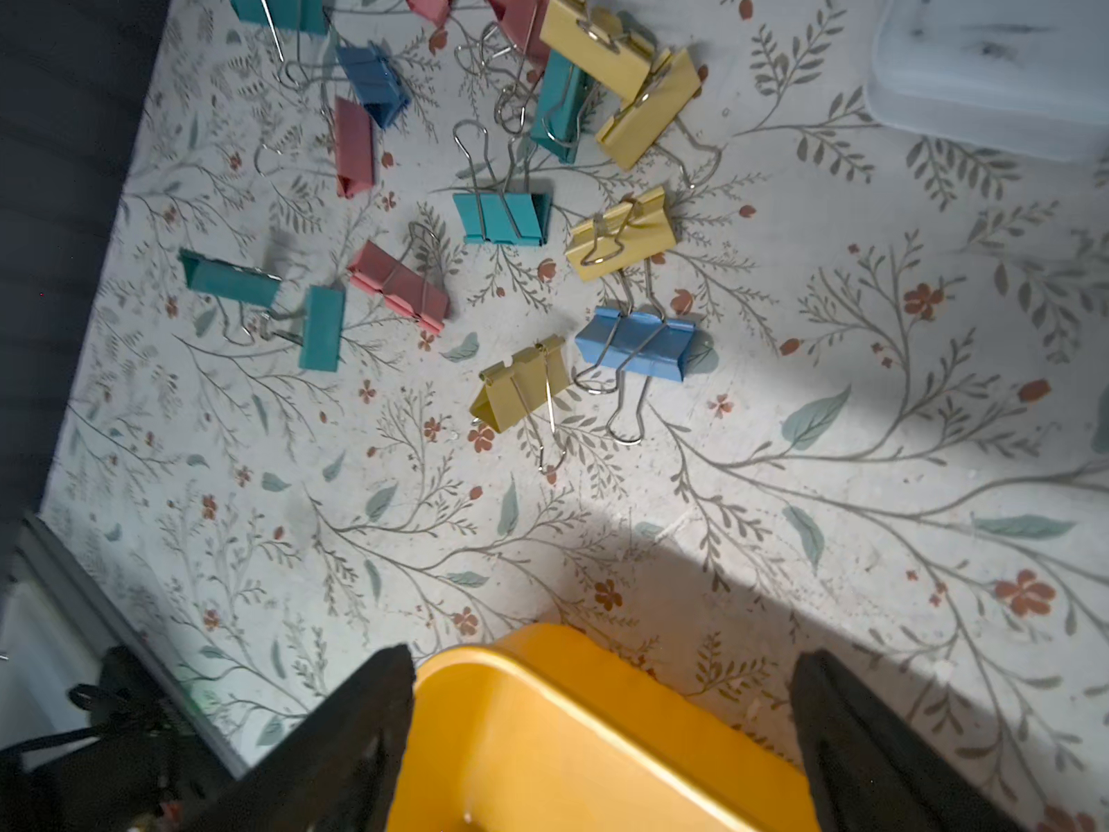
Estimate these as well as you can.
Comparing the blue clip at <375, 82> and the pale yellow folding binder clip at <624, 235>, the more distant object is the blue clip.
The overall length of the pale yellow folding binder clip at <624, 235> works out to 5.4 cm.
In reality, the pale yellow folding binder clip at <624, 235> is 2.9 cm wide.
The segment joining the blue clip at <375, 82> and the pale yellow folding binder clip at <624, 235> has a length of 20.2 cm.
